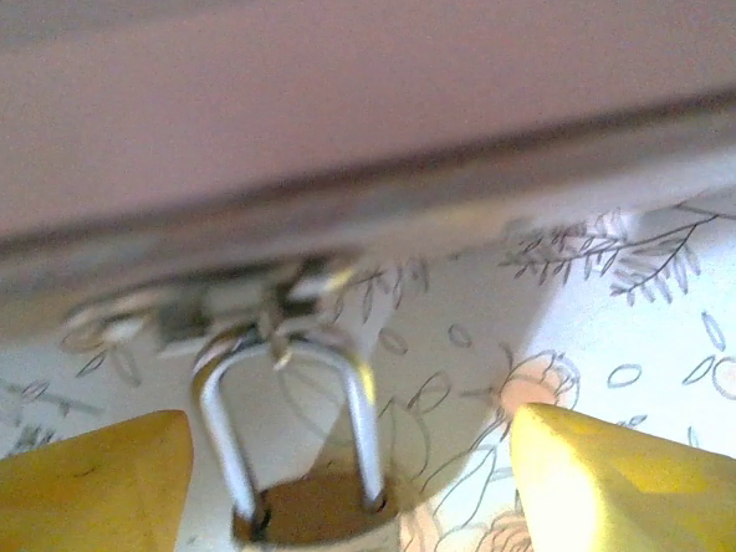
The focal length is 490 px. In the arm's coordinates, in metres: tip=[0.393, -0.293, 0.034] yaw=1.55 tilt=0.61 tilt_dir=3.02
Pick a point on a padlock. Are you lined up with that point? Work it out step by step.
Padlock: at (333, 509)
Where the gripper would land if it went straight down: (346, 418)
Gap right in the image ~ -0.004 m
Gap up in the image ~ -0.020 m
Image right, in the arm's axes = (cos(yaw), sin(yaw)) = (cos(1.55), sin(1.55)) = (0.021, 1.000)
Image up, in the arm's axes = (-sin(yaw), cos(yaw)) = (-1.000, 0.021)
Move = gap right * image right + gap up * image up = -0.004 * (0.021, 1.000) + (-0.020) * (-1.000, 0.021) = (0.020, -0.004) m
Target = tip + move = (0.393, -0.293) + (0.020, -0.004) = (0.413, -0.297) m
Length of the move = sqrt(0.020**2 + (-0.004)**2) = 0.02040 m
Lined up (within 0.02 m)? 0.02040 >= 0.02, so no
